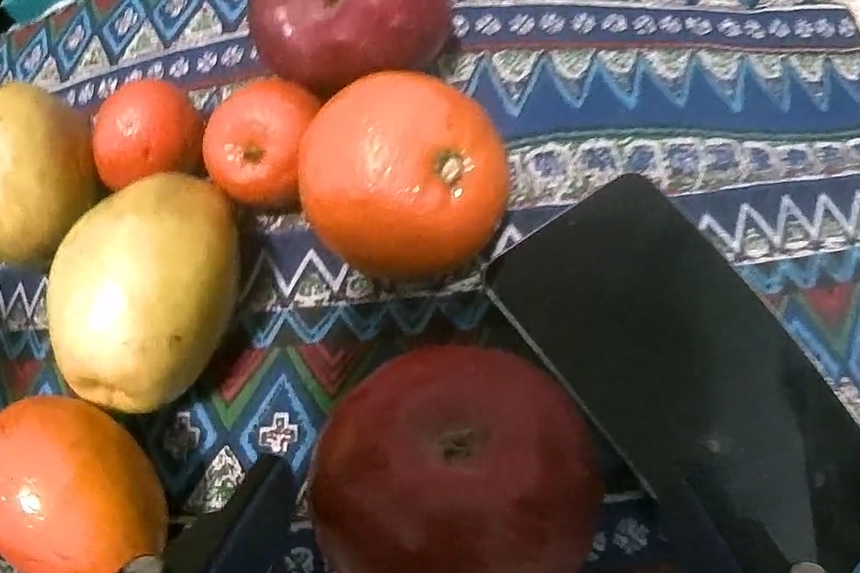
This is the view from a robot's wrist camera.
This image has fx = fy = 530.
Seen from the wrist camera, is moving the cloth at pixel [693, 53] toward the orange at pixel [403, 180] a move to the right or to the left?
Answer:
left
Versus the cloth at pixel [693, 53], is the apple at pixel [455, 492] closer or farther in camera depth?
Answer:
closer
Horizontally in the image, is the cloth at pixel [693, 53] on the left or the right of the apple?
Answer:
right
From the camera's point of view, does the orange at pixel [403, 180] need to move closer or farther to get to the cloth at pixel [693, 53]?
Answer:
farther
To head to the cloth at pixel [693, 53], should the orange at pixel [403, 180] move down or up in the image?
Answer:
up
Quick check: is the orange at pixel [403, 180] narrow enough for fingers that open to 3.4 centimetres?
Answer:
No
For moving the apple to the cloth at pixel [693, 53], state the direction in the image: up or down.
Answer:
up
